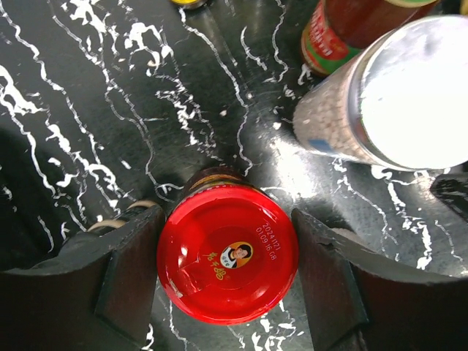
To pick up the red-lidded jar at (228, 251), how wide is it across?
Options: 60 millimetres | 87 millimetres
60 millimetres
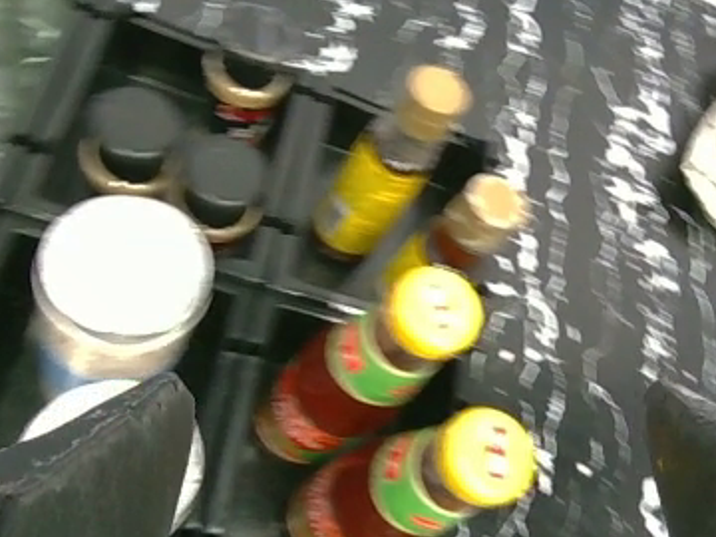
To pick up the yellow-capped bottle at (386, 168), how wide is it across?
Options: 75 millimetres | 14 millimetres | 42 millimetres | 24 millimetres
42 millimetres
